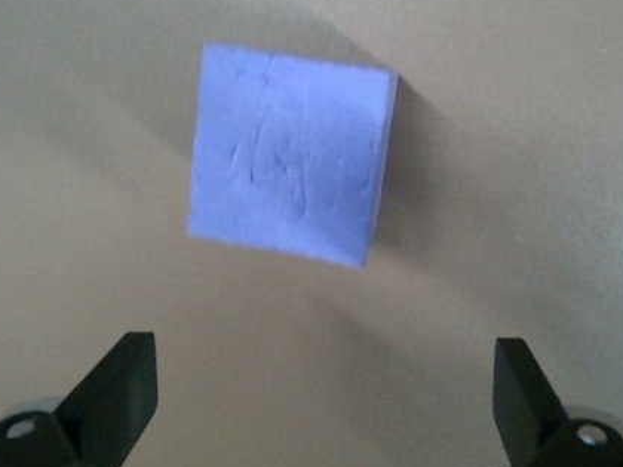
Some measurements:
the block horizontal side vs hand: Left.
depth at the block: 17.9cm.
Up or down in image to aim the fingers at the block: Up.
